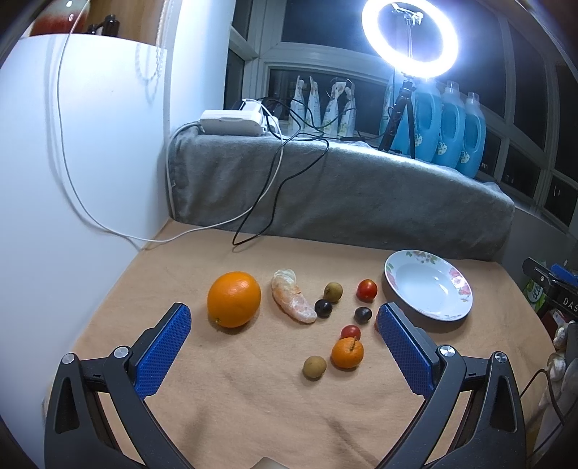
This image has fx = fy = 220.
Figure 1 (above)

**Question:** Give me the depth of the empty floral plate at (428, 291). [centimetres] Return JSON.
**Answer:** {"value_cm": 32.5}

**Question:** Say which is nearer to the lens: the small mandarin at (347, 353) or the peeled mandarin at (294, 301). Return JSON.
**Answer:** {"value": "small mandarin"}

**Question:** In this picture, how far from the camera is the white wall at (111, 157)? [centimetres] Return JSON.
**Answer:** {"value_cm": 23.4}

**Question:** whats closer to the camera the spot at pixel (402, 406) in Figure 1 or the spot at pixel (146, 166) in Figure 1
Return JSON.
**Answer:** {"value": "spot at pixel (402, 406) in Figure 1"}

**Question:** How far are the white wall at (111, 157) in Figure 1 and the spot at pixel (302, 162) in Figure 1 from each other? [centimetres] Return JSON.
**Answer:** {"value_cm": 31.2}

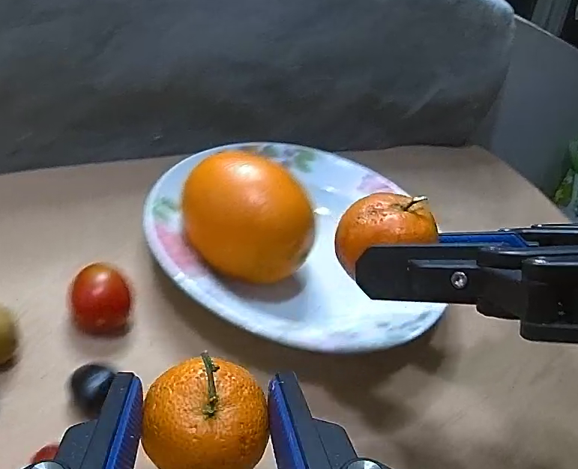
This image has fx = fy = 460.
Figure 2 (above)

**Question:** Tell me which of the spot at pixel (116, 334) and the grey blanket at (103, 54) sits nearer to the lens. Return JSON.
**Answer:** {"value": "spot at pixel (116, 334)"}

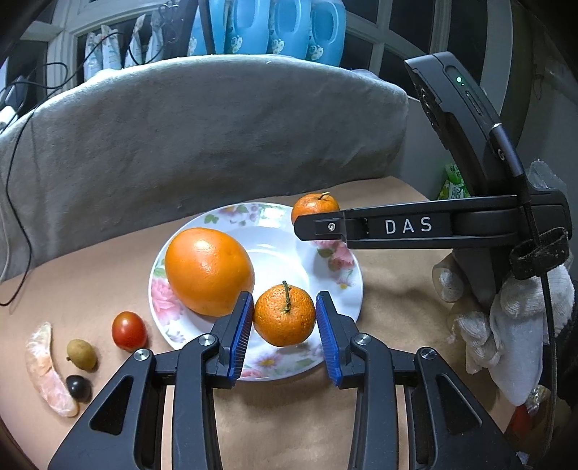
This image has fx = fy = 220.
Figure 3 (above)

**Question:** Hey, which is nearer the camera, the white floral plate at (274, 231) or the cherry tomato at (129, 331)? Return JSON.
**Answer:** {"value": "cherry tomato"}

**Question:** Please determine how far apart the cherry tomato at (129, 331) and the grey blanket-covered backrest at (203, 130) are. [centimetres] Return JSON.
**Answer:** {"value_cm": 19.7}

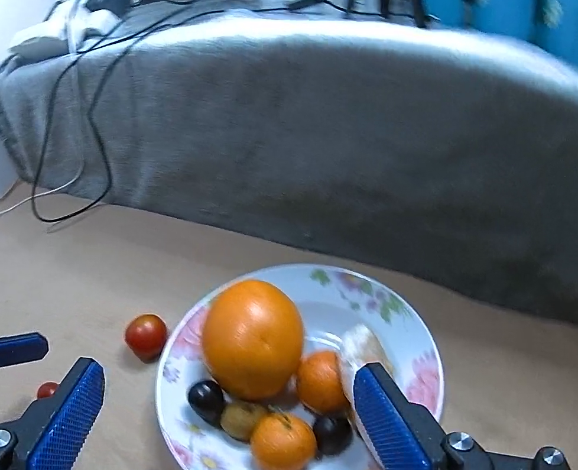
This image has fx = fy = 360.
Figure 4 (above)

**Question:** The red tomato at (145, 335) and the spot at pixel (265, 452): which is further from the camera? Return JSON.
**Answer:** {"value": "red tomato at (145, 335)"}

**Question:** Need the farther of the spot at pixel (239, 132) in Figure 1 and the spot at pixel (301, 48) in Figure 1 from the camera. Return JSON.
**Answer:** {"value": "spot at pixel (301, 48) in Figure 1"}

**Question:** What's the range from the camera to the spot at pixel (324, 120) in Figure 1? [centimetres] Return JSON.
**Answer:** {"value_cm": 76.1}

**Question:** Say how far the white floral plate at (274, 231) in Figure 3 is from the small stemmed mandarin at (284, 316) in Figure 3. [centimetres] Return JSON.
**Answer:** {"value_cm": 13.1}

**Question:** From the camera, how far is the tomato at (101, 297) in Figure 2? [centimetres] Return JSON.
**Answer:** {"value_cm": 19.0}

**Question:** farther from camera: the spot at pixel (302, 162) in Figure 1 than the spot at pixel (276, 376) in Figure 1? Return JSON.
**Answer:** {"value": true}

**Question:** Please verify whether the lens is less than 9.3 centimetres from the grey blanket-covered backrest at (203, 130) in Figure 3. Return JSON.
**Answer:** {"value": false}

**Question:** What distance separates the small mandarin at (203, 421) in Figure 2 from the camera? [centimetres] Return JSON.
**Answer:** {"value_cm": 10.4}

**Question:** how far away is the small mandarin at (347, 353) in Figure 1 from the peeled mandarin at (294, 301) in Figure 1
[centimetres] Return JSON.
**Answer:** {"value_cm": 9.8}

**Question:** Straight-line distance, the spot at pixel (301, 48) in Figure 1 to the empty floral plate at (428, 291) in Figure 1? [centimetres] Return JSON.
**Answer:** {"value_cm": 110.9}

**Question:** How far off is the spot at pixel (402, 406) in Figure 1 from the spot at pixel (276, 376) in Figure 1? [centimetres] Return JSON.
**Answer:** {"value_cm": 14.8}

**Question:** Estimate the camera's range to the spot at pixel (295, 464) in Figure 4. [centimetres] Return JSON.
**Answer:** {"value_cm": 16.5}

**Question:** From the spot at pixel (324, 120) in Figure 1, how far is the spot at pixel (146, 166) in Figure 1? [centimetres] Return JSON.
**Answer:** {"value_cm": 67.3}

